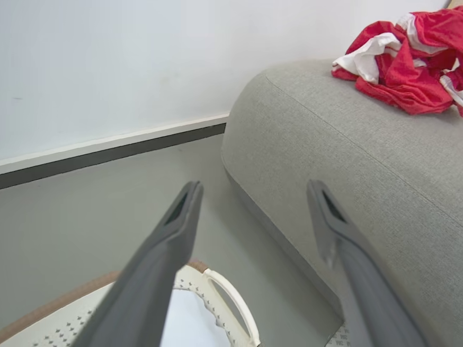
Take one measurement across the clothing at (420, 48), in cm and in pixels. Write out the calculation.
Real size ≈ 14.8 cm
Opposite edges: (417, 113), (422, 12)
Size in pixels = √((422 - 417)² + (113 - 12)²) = 101 px
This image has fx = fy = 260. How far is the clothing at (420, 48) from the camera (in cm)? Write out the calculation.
Depth = focal length · real size / size in pixels = 260 · 14.8 / 101 = 38.1 cm
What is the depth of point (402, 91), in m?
0.391
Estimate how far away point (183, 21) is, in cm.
55.2
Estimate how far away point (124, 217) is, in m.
0.555
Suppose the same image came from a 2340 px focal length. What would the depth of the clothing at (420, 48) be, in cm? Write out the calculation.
Depth = focal length · real size / size in pixels = 2340 · 14.8 / 101 = 342.9 cm
